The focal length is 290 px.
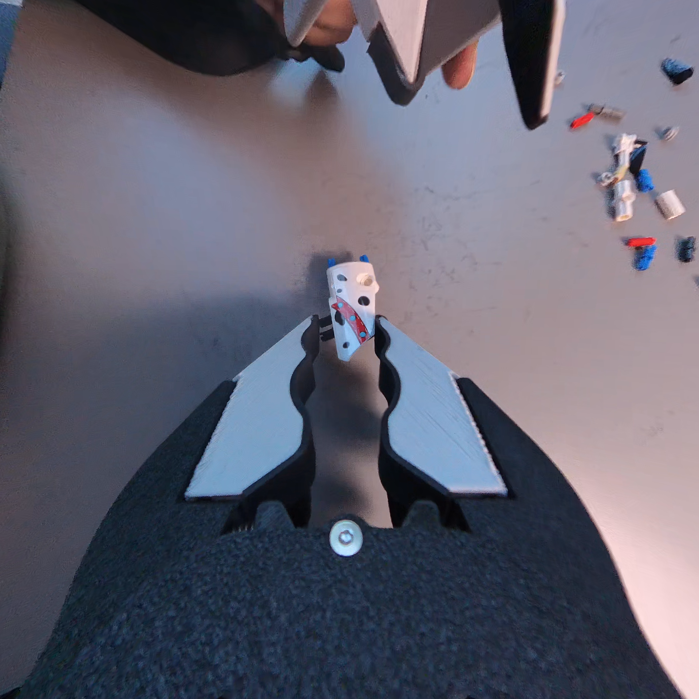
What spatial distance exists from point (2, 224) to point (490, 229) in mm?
283

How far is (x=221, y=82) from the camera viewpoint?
0.192 metres

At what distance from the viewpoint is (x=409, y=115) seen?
0.194 metres

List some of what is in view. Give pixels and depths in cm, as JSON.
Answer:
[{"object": "grey table", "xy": [151, 189], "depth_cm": 17.4}, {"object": "white lego panel", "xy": [351, 302], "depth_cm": 14.2}]

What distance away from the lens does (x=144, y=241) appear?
16.8 centimetres

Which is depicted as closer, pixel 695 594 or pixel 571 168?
pixel 695 594

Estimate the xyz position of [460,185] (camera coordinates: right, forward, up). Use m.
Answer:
(0.070, 0.186, 0.104)

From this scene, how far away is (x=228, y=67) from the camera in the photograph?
18.9 cm

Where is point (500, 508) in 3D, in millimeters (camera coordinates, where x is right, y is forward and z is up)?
(31, 60, -33)

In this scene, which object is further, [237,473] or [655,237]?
[655,237]

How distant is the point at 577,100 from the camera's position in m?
0.204

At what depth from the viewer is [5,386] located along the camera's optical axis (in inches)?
5.85

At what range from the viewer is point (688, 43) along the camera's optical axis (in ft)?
0.720

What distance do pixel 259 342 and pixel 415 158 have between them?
0.501ft

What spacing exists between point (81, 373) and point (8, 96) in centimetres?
18.5

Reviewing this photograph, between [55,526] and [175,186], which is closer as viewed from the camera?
[55,526]

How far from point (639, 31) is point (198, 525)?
40.2cm

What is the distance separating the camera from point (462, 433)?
7.7cm
